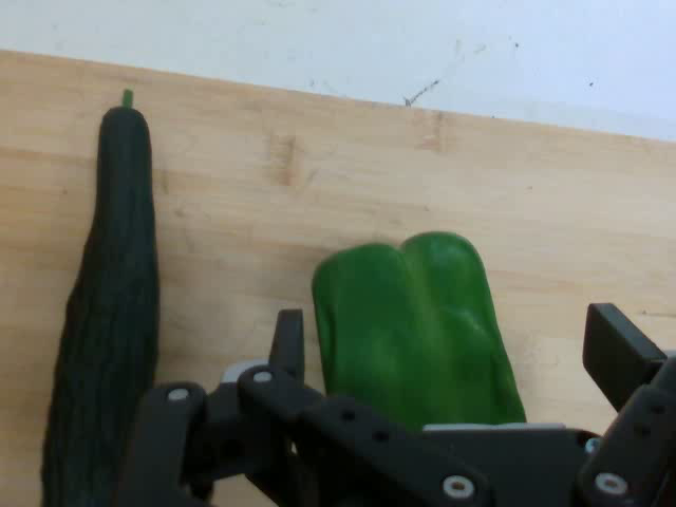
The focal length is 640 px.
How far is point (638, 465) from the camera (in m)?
0.097
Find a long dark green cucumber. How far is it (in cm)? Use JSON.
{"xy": [106, 316], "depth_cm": 23.1}
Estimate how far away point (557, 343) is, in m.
0.261
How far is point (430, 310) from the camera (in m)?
0.211
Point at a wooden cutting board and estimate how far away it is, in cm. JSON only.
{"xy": [318, 201], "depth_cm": 27.3}
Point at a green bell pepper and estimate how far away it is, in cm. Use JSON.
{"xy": [417, 327], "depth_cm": 20.6}
